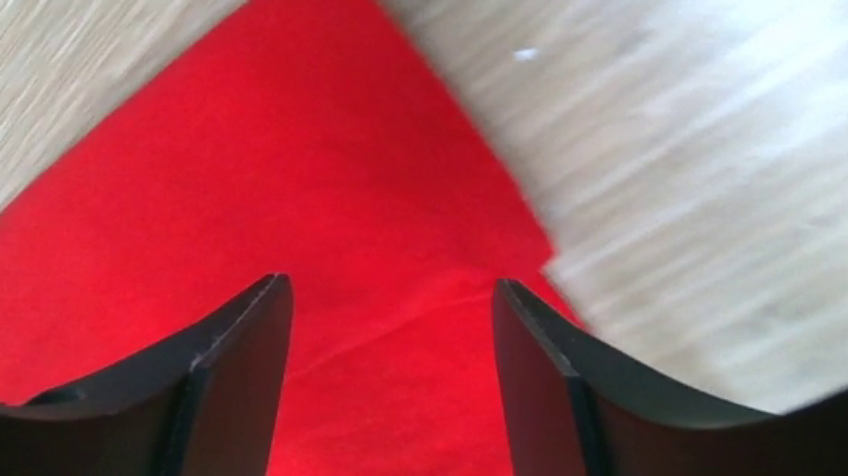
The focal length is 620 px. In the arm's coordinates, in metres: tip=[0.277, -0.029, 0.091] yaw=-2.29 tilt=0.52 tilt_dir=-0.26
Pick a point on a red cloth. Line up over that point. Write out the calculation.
Red cloth: pixel (300, 146)
Going straight down, the gripper lands at: (446, 181)
Gap right in the picture ≈ -0.054 m
Gap up in the picture ≈ 0.009 m
Picture right, in the arm's axes = (cos(yaw), sin(yaw)) = (cos(-2.29), sin(-2.29)) = (-0.659, -0.752)
Picture up, in the arm's axes = (-sin(yaw), cos(yaw)) = (0.752, -0.659)
Move = gap right × picture right + gap up × picture up = -0.054 × (-0.659, -0.752) + 0.009 × (0.752, -0.659) = (0.042, 0.035) m
New position = tip + move = (0.277, -0.029) + (0.042, 0.035) = (0.319, 0.006) m
Distance to move = √(0.042² + 0.035²) = 0.055 m
Already lined up (within 0.02 m)? 0.055 ≥ 0.02, so no
